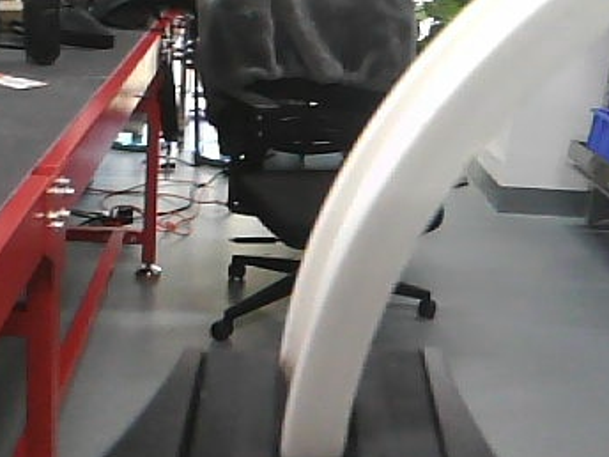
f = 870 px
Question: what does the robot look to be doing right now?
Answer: holding a curved white part

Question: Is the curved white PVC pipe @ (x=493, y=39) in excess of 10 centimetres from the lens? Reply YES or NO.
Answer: NO

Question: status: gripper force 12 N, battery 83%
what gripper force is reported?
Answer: 12 N

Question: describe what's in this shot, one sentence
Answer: A curved white piece is right in front of the gripper, with a black office chair draped in dark grey fabric and a red-framed workbench behind it on a grey floor.

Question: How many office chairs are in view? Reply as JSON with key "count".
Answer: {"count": 1}

